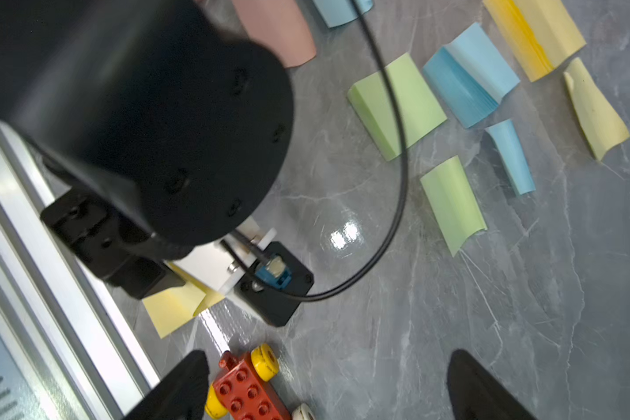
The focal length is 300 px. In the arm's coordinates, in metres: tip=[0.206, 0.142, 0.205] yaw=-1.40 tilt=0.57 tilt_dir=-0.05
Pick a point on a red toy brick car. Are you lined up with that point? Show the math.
Red toy brick car: pixel (259, 410)
Where the gripper would land: (302, 272)
Offset right in the picture ≈ -0.035 m
Offset up in the picture ≈ -0.102 m
Picture right, in the arm's axes = (cos(yaw), sin(yaw)) = (cos(-1.40), sin(-1.40)) = (0.170, -0.985)
Picture up, in the arm's axes = (-sin(yaw), cos(yaw)) = (0.985, 0.170)
Move = offset right × picture right + offset up × picture up = -0.035 × (0.170, -0.985) + (-0.102) × (0.985, 0.170) = (-0.106, 0.017) m
Target = tip + move = (0.206, 0.142) + (-0.106, 0.017) = (0.100, 0.159) m
Distance to move = √((-0.106)² + 0.017²) = 0.107 m
Lined up (within 0.02 m)? 0.107 ≥ 0.02, so no
